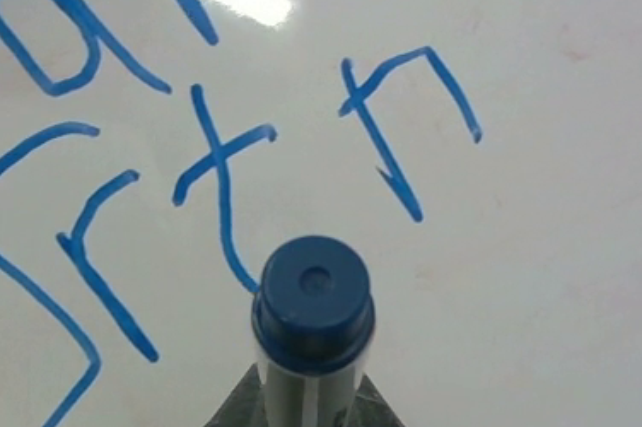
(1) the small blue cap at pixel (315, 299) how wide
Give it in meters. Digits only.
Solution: 0.012
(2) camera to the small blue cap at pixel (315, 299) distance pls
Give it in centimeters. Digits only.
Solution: 7.3
